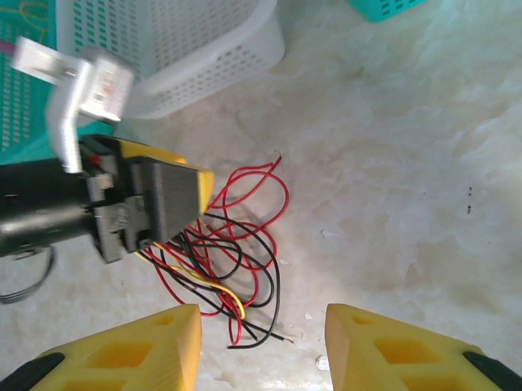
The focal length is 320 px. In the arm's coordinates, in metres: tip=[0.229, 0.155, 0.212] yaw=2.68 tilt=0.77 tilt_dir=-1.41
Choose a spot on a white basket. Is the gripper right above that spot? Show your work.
White basket: pixel (183, 67)
Spot straight below the gripper: (379, 271)
Offset right in the image: about -0.126 m
Offset up in the image: about 0.168 m
Image right, in the arm's axes = (cos(yaw), sin(yaw)) = (cos(2.68), sin(2.68)) = (-0.895, 0.445)
Image up, in the arm's axes = (-sin(yaw), cos(yaw)) = (-0.445, -0.895)
Move = offset right * image right + offset up * image up = -0.126 * (-0.895, 0.445) + 0.168 * (-0.445, -0.895) = (0.038, -0.206) m
Target = tip + move = (0.229, 0.155) + (0.038, -0.206) = (0.267, -0.051) m
Length of the move = sqrt(0.038^2 + (-0.206)^2) = 0.209 m
Lined up (within 0.02 m)? 0.209 >= 0.02, so no
